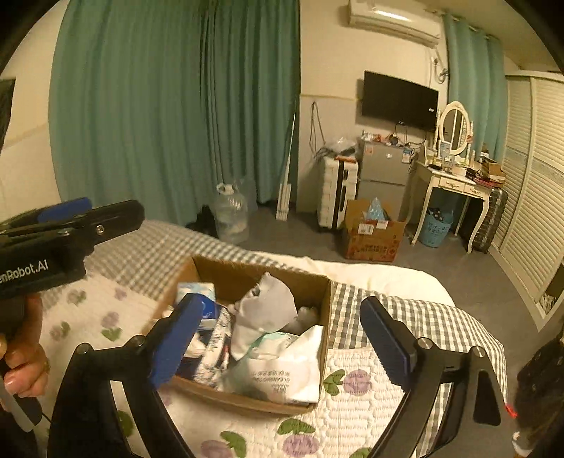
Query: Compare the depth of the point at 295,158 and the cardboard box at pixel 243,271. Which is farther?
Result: The point at 295,158
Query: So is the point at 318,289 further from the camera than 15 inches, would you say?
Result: Nope
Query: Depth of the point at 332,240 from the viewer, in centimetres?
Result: 172.3 centimetres
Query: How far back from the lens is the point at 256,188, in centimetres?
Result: 214.7 centimetres
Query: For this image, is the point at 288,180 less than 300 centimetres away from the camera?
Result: Yep
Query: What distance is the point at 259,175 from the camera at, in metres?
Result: 2.054 metres
